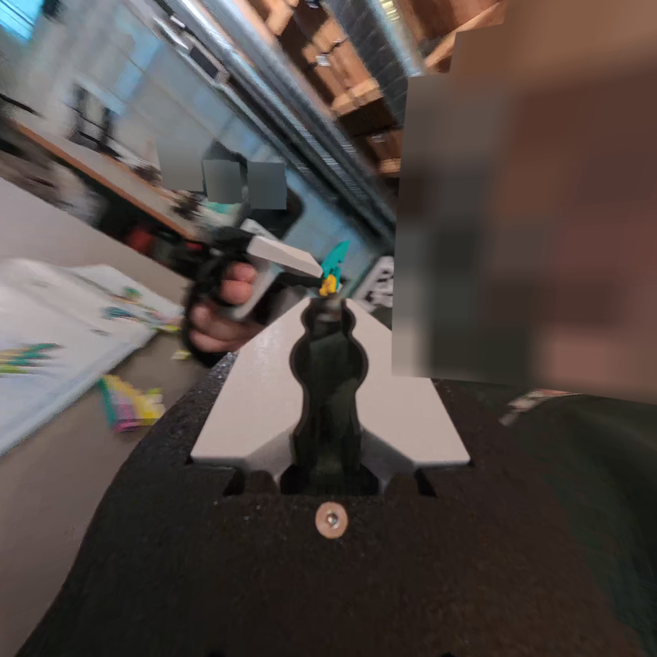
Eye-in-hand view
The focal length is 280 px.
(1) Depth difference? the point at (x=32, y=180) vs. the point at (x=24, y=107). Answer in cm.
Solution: The difference in camera distance, the point at (x=32, y=180) minus the point at (x=24, y=107), is 125 cm.
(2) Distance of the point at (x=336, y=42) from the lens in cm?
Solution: The range from the camera to the point at (x=336, y=42) is 348 cm.
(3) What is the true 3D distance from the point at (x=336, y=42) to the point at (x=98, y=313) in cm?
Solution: The distance from the point at (x=336, y=42) to the point at (x=98, y=313) is 482 cm.
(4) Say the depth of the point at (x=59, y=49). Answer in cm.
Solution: The point at (x=59, y=49) has a depth from the camera of 455 cm.
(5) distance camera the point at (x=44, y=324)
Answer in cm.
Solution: The range from the camera to the point at (x=44, y=324) is 23 cm.
